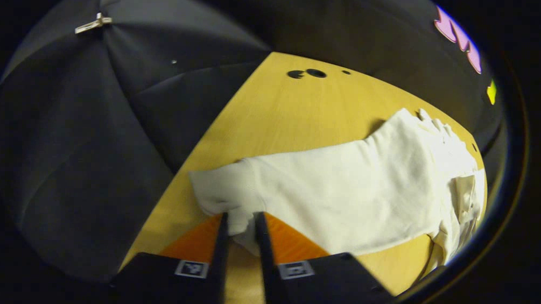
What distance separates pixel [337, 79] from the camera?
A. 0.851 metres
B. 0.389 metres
B
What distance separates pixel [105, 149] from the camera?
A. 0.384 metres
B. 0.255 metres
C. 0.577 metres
B
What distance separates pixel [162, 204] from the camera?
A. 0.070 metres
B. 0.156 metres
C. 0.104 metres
B
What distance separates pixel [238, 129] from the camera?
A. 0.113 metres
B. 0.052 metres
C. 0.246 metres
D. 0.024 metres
C
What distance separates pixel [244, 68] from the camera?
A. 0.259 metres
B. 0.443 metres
B
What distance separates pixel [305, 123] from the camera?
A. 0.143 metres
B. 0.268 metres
B
